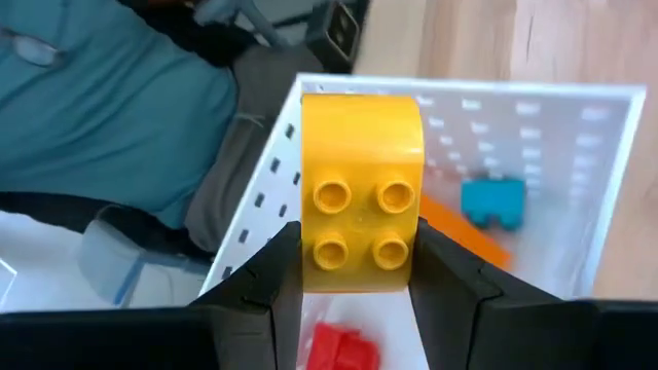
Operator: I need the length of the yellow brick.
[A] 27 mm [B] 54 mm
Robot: B
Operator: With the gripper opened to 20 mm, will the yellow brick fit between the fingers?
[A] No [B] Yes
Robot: A
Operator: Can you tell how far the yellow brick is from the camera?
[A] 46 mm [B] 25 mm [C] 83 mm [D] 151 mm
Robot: C
